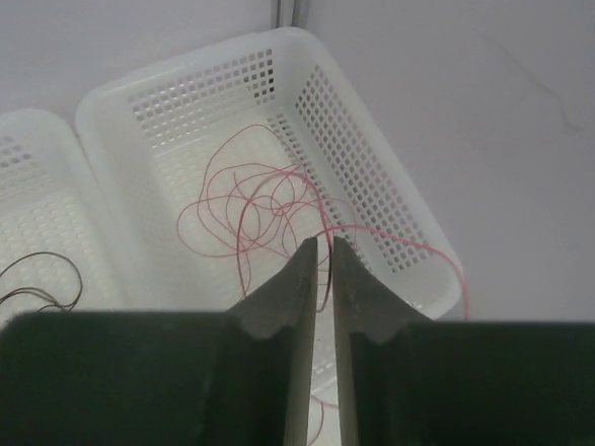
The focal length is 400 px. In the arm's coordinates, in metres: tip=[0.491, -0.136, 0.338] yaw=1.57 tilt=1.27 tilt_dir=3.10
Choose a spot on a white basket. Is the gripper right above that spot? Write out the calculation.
White basket: at (152, 127)
Going straight down, the gripper lands at: (283, 327)
Offset right in the image ≈ -0.160 m
Offset up in the image ≈ 0.213 m
Image right, in the arm's axes = (cos(yaw), sin(yaw)) = (cos(1.57), sin(1.57)) = (0.001, 1.000)
Image up, in the arm's axes = (-sin(yaw), cos(yaw)) = (-1.000, 0.001)
Move = offset right · image right + offset up · image up = -0.160 · (0.001, 1.000) + 0.213 · (-1.000, 0.001) = (-0.213, -0.160) m
Goal = tip + move = (0.491, -0.136) + (-0.213, -0.160) = (0.278, -0.296) m
Length of the move = √((-0.213)² + (-0.160)²) = 0.266 m
Lined up (within 0.02 m)? 0.266 ≥ 0.02, so no
